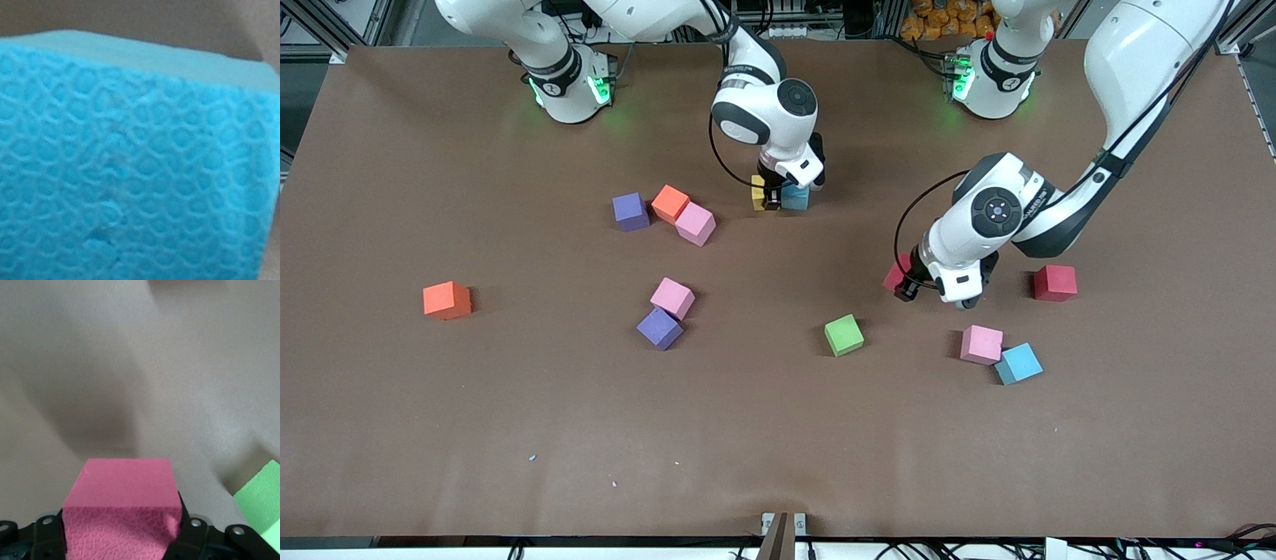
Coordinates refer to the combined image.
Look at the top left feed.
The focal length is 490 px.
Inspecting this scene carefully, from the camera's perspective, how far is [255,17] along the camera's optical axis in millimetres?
142

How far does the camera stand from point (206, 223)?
0.303ft

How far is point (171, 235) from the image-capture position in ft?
0.308

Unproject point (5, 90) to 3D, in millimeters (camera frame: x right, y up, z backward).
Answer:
(-24, 9, -92)

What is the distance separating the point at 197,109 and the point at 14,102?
0.109 ft

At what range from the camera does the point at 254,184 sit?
0.293 feet

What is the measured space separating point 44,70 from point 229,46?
0.071 meters

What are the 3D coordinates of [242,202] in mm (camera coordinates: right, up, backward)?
(19, -12, -90)

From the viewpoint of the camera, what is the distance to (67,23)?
15.0 centimetres

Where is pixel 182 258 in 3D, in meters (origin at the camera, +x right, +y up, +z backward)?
(0.008, -0.023, -0.095)

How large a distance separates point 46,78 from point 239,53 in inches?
2.87

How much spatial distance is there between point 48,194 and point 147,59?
3.4 cm

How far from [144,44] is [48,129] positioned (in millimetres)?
58

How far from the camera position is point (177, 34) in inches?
5.76

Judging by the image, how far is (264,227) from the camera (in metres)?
0.091

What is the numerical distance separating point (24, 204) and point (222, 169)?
39 mm

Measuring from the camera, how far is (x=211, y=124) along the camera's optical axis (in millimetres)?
88

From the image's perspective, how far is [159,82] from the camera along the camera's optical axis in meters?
0.088
